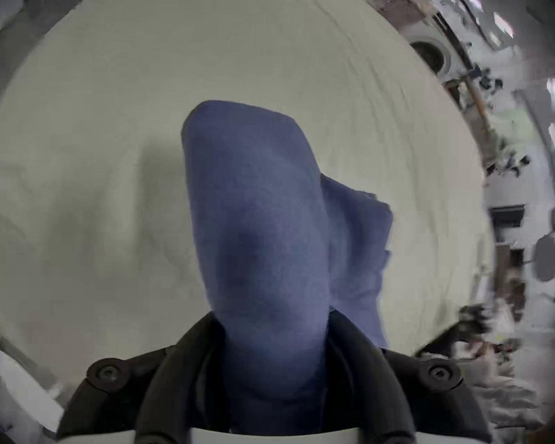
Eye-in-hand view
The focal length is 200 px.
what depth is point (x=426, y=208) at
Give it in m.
0.359

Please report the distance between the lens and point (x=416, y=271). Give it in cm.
33.8

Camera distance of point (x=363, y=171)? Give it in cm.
25.3

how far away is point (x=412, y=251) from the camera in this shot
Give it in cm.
32.4

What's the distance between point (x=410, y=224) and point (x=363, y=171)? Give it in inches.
6.4

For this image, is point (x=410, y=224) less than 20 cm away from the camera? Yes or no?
no

